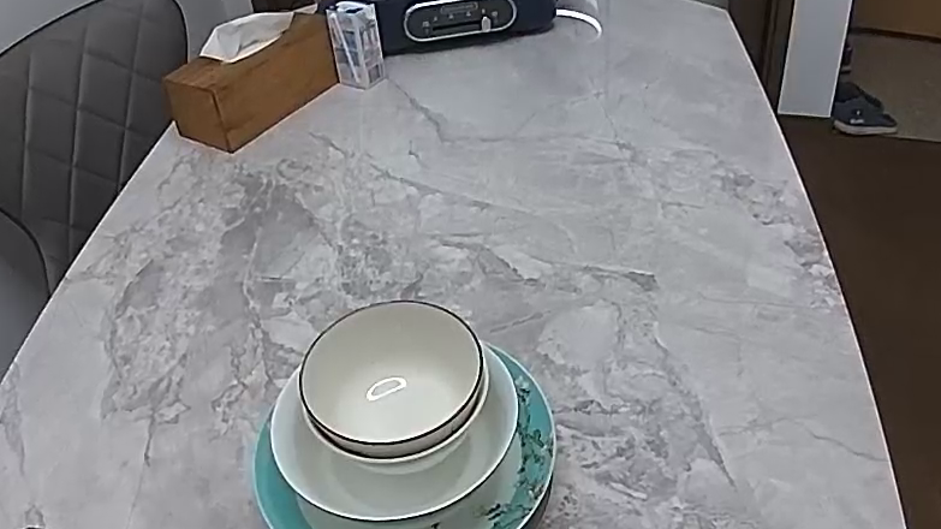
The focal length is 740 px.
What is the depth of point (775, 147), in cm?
78.6
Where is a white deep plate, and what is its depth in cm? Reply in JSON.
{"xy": [340, 483], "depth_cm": 43.4}
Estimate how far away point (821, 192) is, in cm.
194.8
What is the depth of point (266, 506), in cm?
46.3
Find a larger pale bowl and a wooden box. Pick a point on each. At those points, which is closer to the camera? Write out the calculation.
Larger pale bowl: at (393, 374), depth ≈ 46.2 cm
Wooden box: at (220, 103), depth ≈ 79.6 cm
Compare the depths: 46.2 < 79.6
Closer to the camera: larger pale bowl
